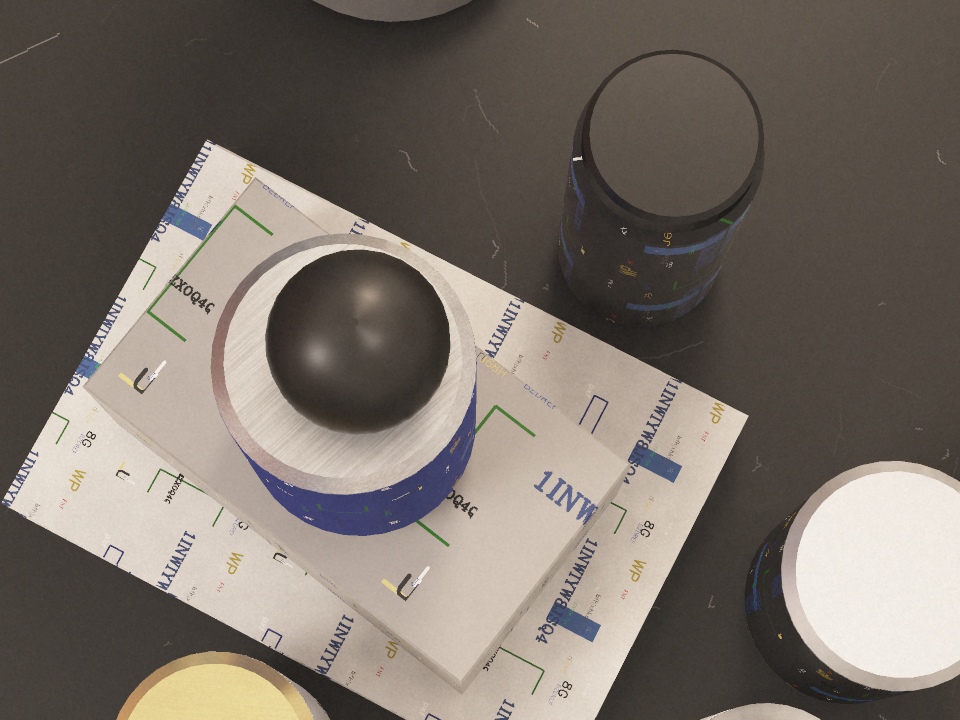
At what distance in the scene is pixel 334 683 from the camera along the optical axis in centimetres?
83.3

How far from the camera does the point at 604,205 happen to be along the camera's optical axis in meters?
0.727

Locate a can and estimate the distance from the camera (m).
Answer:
(862,586), 0.731 m

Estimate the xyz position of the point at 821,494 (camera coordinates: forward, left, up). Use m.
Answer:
(0.738, -0.110, -0.043)

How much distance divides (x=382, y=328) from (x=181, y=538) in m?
0.249

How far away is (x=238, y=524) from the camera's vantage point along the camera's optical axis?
81.2cm

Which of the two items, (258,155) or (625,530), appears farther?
(258,155)

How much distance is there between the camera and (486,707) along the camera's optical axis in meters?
0.800

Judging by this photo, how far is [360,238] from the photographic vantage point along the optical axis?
2.108 feet

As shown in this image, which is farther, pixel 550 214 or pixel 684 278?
pixel 550 214

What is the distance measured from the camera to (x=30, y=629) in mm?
837

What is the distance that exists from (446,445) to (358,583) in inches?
4.46

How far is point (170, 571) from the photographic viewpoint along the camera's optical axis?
0.809 metres

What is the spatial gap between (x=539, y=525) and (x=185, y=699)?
125 millimetres

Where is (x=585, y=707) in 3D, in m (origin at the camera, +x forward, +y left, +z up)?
(0.800, -0.037, -0.121)

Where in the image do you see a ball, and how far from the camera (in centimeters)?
[358, 341], 58.5 centimeters

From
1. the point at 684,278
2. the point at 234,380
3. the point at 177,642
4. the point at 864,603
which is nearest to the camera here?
the point at 234,380

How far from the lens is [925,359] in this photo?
857 millimetres

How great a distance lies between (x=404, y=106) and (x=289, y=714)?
0.266 meters
